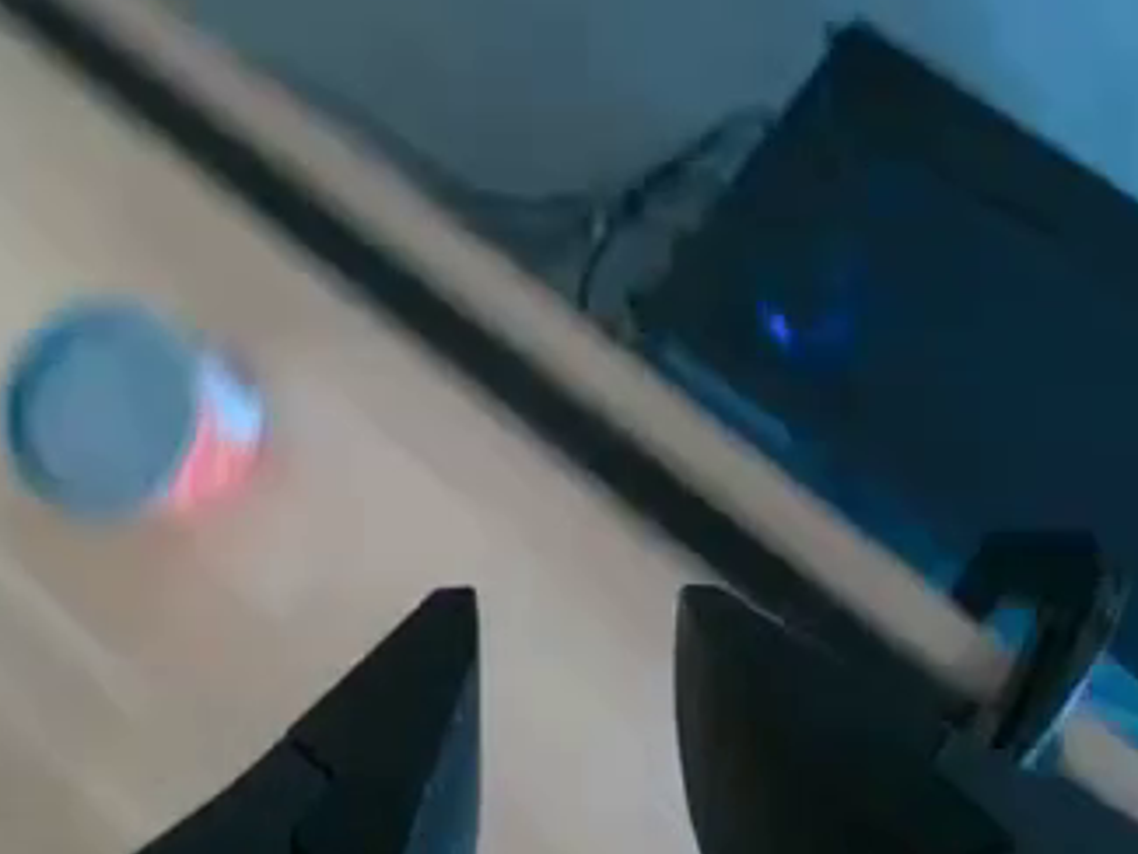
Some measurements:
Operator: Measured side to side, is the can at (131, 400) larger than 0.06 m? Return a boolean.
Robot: True
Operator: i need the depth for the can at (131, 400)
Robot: 33.5 cm
